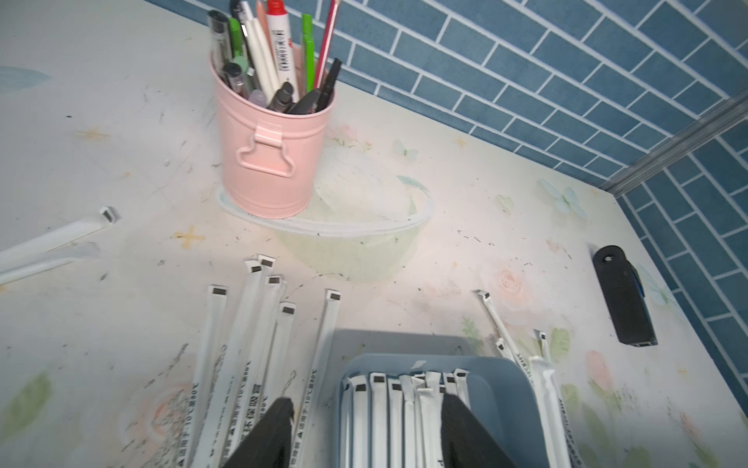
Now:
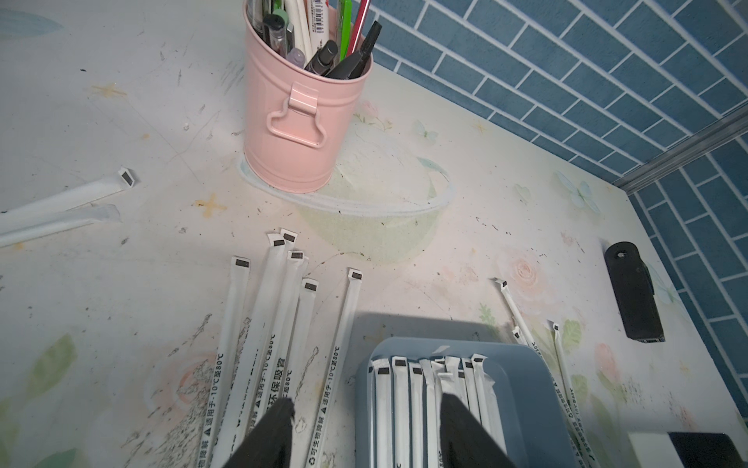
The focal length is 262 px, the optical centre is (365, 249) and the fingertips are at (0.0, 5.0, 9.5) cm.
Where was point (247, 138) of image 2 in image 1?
[225, 170]
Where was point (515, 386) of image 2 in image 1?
[499, 399]
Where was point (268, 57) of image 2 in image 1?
[232, 100]
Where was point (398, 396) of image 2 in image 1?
[376, 413]
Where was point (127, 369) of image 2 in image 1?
[102, 403]
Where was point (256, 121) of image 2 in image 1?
[229, 155]
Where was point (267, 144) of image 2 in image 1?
[240, 175]
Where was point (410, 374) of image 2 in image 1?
[389, 390]
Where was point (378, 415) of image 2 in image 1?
[355, 433]
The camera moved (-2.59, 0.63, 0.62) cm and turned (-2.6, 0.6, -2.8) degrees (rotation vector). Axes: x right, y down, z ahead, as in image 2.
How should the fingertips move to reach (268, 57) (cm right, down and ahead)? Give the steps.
Same point in image 1: (232, 100)
Lens distortion: small
Corrected for the turn = (232, 100) rotated by (2.6, -0.6, 2.8) degrees = (233, 76)
Shift in x = 233 - 268 = -35 px
Pixels from centre = 233 - 365 = -132 px
Depth = (focal length · move right - pixels from centre · move ahead) / shift = (262 · (-2.59) - (-132) · 0.62) / (-35) = (-678.58 - (-81.84)) / (-35) = -596.74 / (-35) = 17.0 cm
Right of the camera ≈ -6.3 cm
Down from the camera ≈ -11.7 cm
From the fingertips = (right, down, depth) - fingertips = (-6.3, -11.7, 17.0) - (0.0, 5.0, 9.5) = (-6.3, -16.7, 7.5) cm
Between the fingers? no
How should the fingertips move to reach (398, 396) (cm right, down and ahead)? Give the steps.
Same point in image 1: (376, 413)
Lens distortion: small
Corrected for the turn = (376, 413) rotated by (2.6, -0.6, 2.8) degrees = (365, 397)
Shift in x = 365 - 398 = -33 px
Pixels from centre = 365 - 365 = 0 px
Depth = (focal length · move right - pixels from centre · move ahead) / shift = (262 · (-2.59) - 0 · 0.62) / (-33) = (-678.58 - 0) / (-33) = -678.58 / (-33) = 20.6 cm
Right of the camera ≈ 2.6 cm
Down from the camera ≈ 10.7 cm
From the fingertips = (right, down, depth) - fingertips = (2.6, 10.7, 20.6) - (0.0, 5.0, 9.5) = (2.6, 5.7, 11.1) cm
Between the fingers? no
